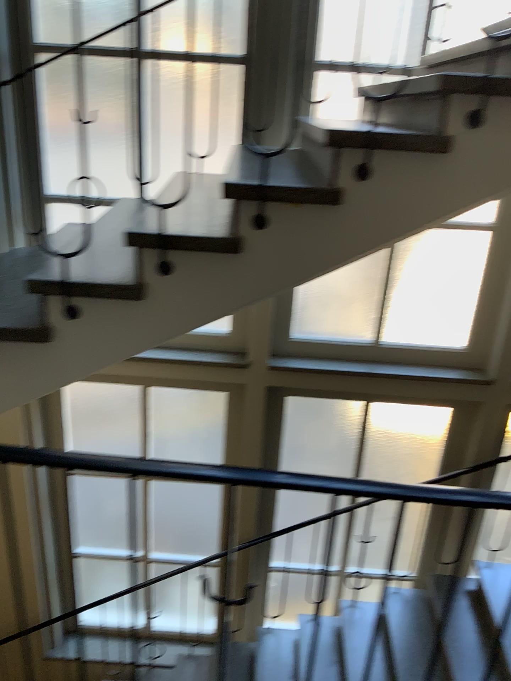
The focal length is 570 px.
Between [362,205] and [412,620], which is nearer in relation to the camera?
[362,205]

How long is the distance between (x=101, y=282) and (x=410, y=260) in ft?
8.34

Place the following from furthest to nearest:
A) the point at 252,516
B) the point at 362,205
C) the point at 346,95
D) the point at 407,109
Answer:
the point at 252,516 > the point at 346,95 > the point at 407,109 > the point at 362,205

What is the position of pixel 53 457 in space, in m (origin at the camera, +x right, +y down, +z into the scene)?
(-0.49, 0.30, 1.38)

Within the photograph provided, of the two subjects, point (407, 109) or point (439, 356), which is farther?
point (439, 356)

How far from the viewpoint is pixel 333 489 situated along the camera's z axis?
116cm

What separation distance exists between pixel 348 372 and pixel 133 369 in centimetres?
151

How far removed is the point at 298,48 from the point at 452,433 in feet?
9.75

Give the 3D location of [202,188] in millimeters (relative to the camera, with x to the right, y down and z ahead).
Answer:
(-201, -554, 2176)

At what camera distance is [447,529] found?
177 inches

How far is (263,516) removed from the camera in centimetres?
464

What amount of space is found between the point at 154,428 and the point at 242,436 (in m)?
0.75

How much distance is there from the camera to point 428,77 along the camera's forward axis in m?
1.60

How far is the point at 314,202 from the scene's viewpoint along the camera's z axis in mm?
1707

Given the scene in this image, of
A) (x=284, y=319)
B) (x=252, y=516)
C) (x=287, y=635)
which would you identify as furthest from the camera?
(x=252, y=516)

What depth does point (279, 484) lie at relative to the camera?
1140 mm

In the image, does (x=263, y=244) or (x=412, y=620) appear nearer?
(x=263, y=244)

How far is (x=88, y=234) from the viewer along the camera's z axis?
217 centimetres

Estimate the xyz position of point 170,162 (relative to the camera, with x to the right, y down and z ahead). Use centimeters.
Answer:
(-53, -107, 356)

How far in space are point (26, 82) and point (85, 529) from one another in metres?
3.41

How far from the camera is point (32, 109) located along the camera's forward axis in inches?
129

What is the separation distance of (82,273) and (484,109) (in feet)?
4.31

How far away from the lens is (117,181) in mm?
3178
